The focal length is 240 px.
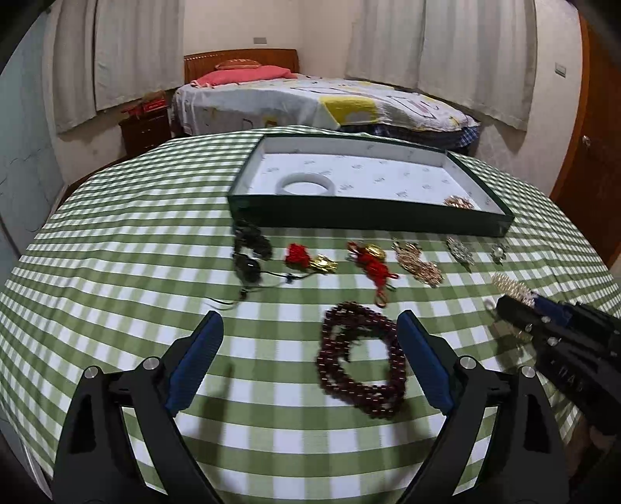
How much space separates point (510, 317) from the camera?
12.2 centimetres

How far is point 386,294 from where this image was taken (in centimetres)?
17.1

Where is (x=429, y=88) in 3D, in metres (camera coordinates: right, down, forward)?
(0.898, -1.224, 1.332)

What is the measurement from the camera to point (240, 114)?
83.4cm

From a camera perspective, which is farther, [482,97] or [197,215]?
[482,97]

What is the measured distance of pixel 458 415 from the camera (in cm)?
4.5

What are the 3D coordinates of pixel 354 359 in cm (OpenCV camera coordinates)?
(2.7, 6.7, 13.4)

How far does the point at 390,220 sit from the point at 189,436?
23.5 cm

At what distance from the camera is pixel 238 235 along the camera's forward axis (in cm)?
20.4

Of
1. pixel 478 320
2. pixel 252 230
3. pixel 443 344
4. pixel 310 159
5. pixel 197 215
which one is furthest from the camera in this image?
pixel 310 159

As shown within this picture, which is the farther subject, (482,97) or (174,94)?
(174,94)

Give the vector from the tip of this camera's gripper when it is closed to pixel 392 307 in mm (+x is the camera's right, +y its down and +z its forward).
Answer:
(59, 7, 32)

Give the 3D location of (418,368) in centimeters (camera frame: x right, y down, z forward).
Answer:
(4.4, 4.8, 8.2)

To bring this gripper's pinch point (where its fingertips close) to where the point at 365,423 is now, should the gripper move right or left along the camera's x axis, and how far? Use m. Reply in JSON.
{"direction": "right", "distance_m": 0.030}

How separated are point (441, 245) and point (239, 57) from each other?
9.033ft

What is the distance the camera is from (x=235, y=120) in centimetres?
88.4

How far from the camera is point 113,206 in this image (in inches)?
10.15

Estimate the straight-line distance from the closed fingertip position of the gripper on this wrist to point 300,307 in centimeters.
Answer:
3.3

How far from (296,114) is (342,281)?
596mm

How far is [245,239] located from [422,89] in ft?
6.379

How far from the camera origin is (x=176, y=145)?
43.5 cm

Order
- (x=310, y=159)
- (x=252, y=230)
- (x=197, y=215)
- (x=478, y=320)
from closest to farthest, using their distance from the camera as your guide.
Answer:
(x=478, y=320) < (x=252, y=230) < (x=197, y=215) < (x=310, y=159)

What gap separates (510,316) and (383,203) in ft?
0.479

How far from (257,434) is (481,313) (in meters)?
0.185

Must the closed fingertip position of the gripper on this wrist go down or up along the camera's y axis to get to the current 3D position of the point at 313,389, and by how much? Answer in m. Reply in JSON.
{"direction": "down", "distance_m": 0.045}

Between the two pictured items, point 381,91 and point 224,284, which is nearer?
point 224,284

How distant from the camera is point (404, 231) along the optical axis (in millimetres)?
230
